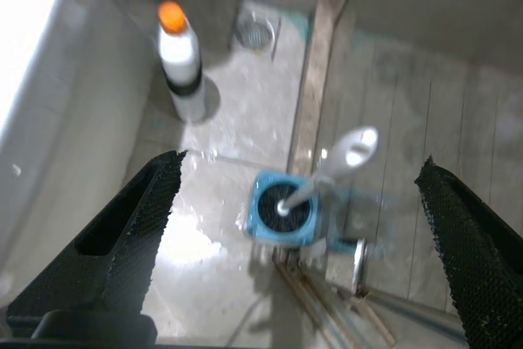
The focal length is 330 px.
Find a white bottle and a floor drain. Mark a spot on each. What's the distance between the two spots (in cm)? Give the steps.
White bottle: at (178, 46), depth ~ 43.7 cm
Floor drain: at (255, 34), depth ~ 71.5 cm
Difference in the image plane ~ 16.7 cm
Depth difference = 71.5 - 43.7 = 27.8 cm
Distance = sqrt(difference in the image plane**2 + depth difference**2) = sqrt(16.7**2 + 27.8**2) = 32.4 cm
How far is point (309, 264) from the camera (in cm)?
52.1
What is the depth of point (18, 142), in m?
0.243
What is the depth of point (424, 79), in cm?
73.8
